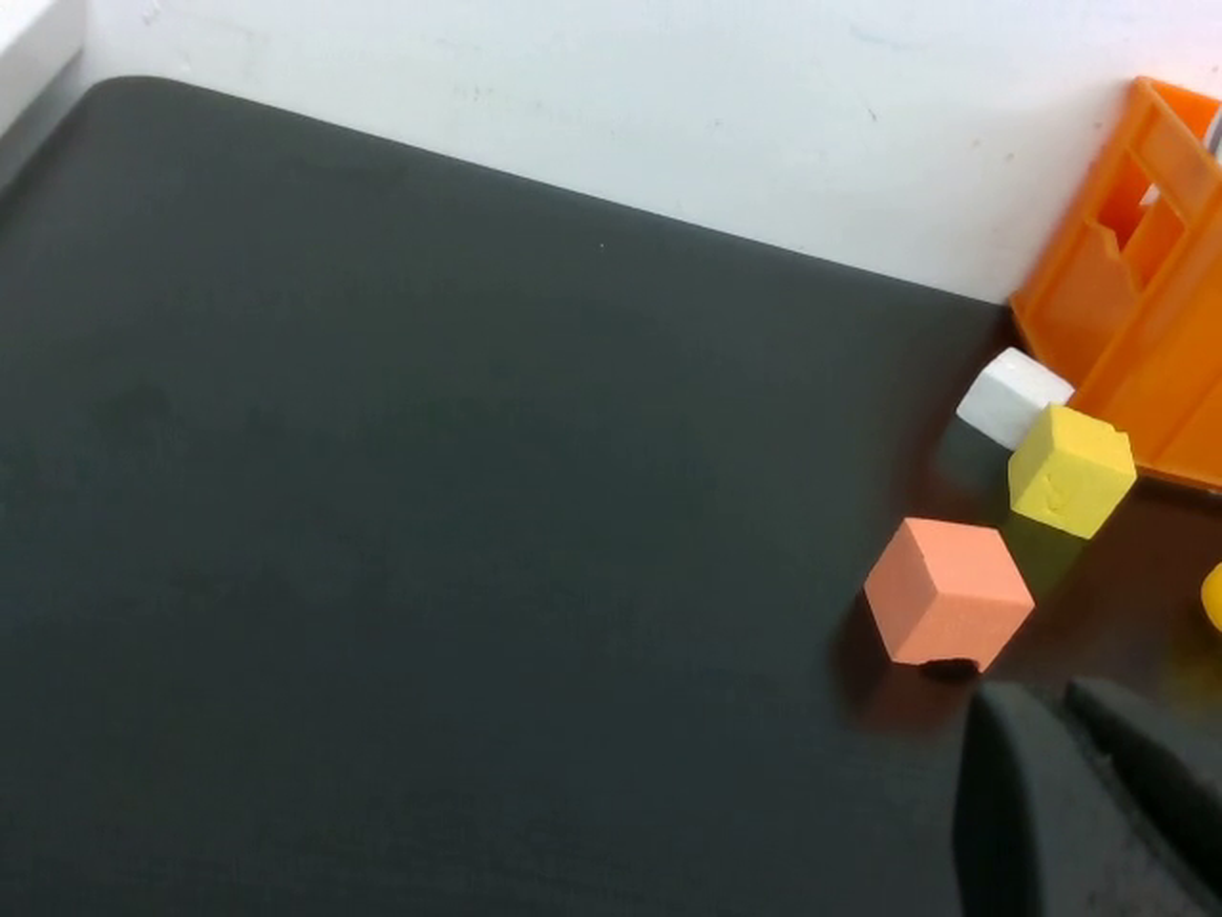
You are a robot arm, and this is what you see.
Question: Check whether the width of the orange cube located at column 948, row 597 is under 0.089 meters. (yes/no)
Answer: Yes.

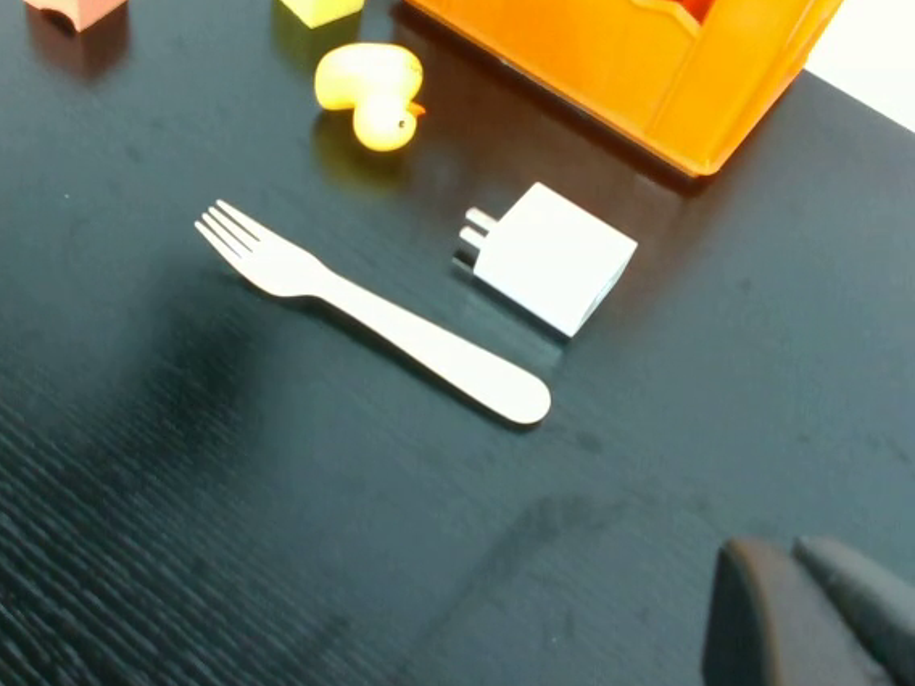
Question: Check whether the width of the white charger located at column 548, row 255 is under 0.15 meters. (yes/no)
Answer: Yes.

